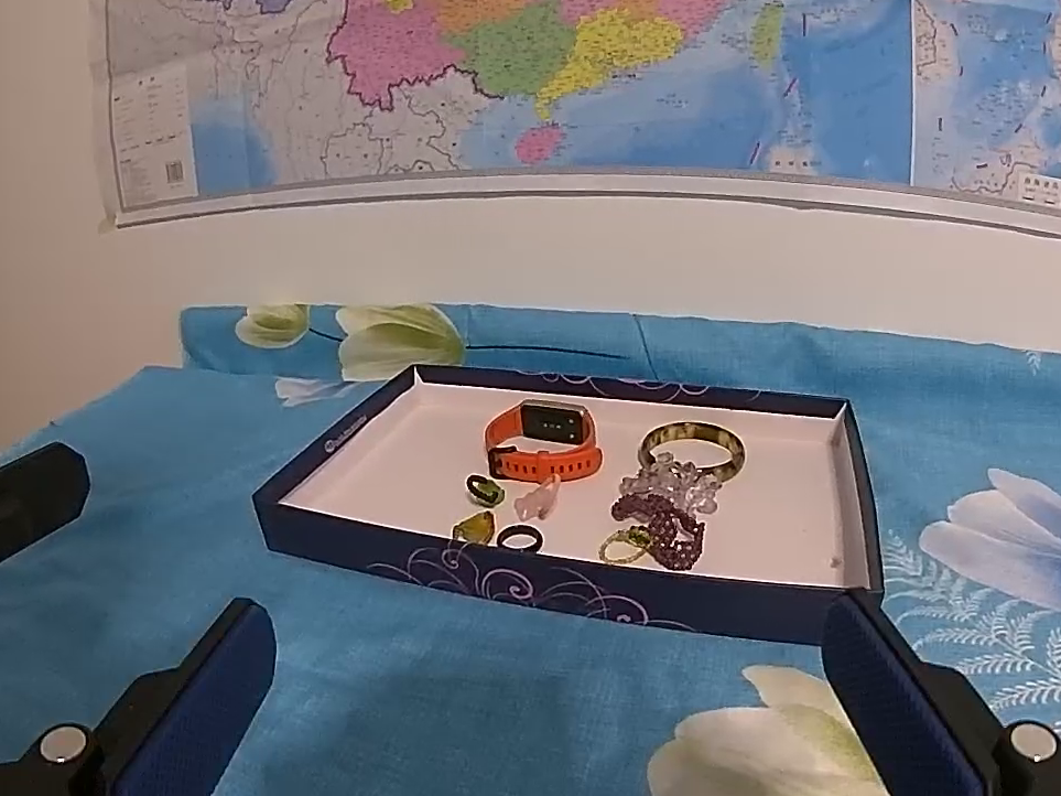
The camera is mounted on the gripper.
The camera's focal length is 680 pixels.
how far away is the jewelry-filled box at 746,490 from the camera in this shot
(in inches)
14.4in
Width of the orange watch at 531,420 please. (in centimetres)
6.8cm
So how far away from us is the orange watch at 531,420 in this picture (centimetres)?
42.4cm
